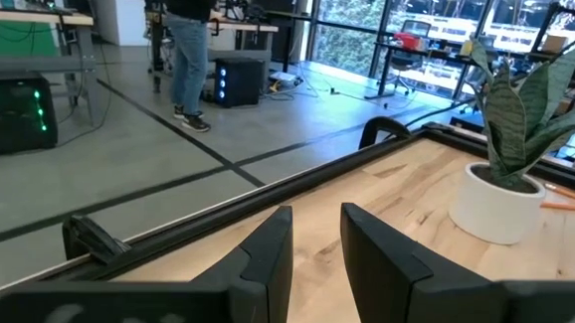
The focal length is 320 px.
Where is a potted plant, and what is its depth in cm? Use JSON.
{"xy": [495, 208], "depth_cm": 40.2}
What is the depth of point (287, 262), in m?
0.082
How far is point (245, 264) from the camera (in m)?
0.065
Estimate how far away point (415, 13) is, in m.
4.327
